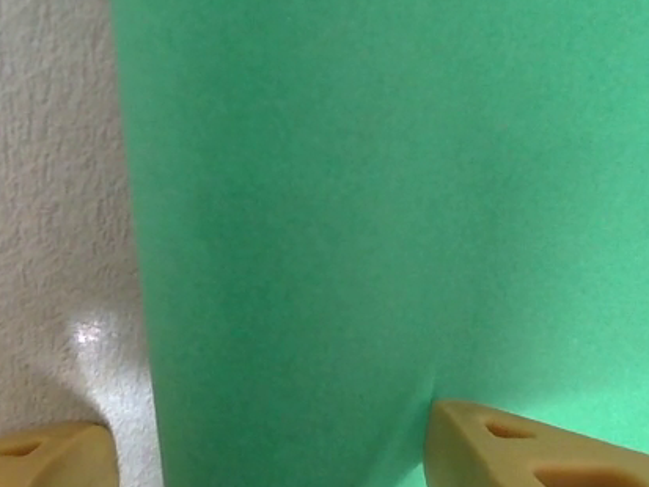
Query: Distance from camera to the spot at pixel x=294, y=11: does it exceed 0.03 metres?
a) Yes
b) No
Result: a
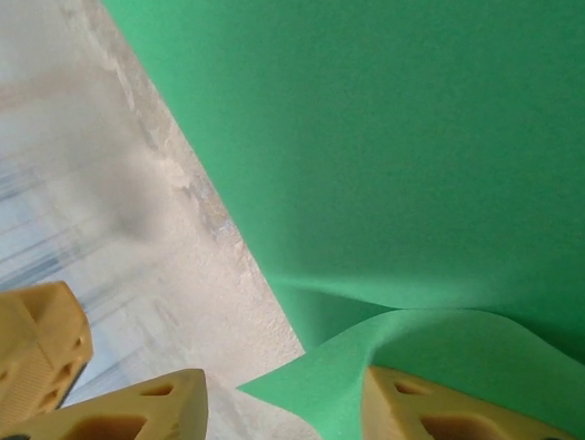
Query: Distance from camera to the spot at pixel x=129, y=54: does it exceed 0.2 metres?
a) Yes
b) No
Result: b
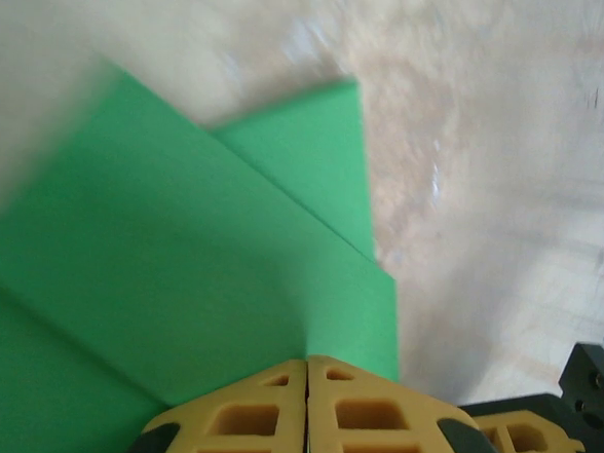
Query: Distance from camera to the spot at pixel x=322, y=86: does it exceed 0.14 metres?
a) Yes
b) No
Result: b
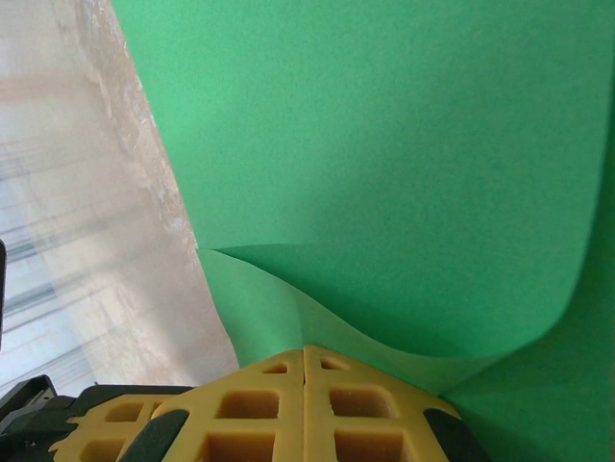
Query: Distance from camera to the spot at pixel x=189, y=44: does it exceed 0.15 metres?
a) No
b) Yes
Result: a
